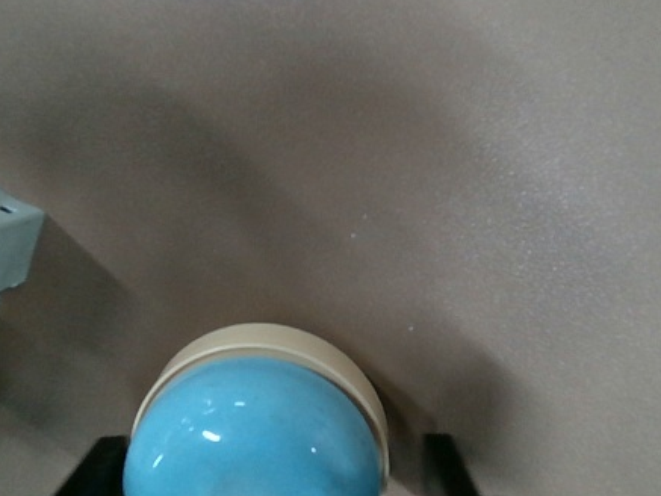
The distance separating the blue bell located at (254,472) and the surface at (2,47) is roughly 112 millimeters.
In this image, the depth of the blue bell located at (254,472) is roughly 114 millimeters.
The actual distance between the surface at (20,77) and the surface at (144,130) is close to 32 millimeters.
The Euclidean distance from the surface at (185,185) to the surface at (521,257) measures 82 millimeters.
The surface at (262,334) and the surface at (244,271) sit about 16 millimeters from each other.
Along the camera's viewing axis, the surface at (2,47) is 133 millimeters out.
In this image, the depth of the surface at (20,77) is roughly 135 millimeters.
